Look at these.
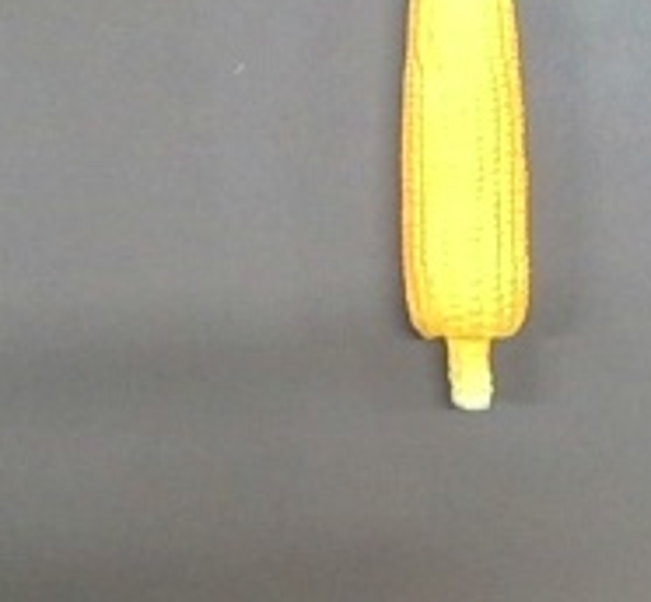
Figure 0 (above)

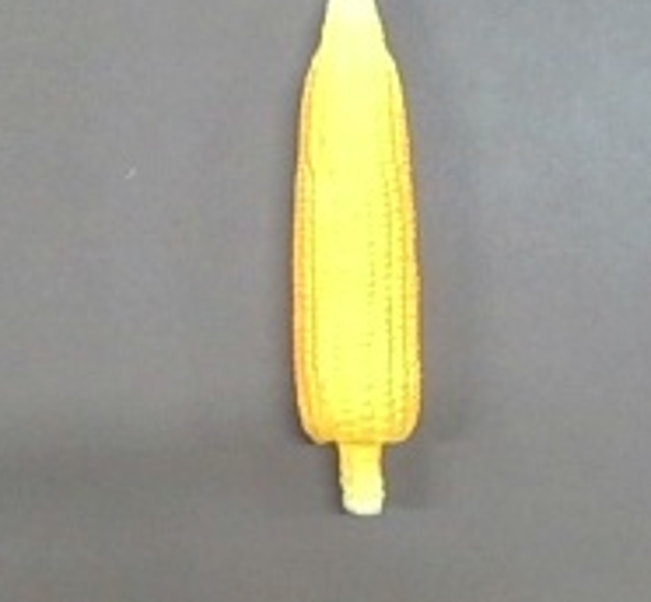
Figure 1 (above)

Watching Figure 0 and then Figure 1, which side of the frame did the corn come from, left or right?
right

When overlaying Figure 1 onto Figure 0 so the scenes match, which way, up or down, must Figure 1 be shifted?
up

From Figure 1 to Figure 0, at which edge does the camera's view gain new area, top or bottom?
bottom

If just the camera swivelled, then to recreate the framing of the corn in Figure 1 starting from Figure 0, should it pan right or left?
right

